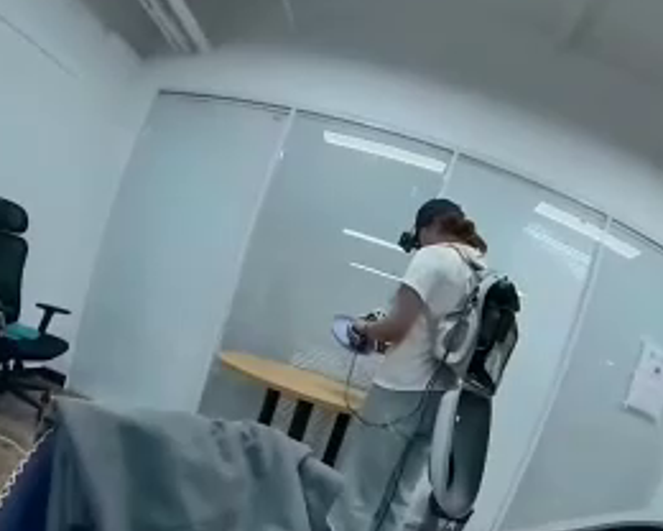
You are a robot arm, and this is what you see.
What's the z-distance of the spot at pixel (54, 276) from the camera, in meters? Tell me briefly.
2.3 m, roughly.
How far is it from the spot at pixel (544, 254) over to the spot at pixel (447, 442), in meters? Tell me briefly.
Approximately 1.7 m.
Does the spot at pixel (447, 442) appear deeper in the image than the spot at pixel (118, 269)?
no
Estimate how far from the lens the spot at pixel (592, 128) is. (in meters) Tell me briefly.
Estimated at 2.4 m.
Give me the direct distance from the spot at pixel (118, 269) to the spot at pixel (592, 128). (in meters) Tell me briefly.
My estimate is 3.3 m.
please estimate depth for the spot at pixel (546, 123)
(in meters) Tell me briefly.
It's roughly 2.5 m from the lens.
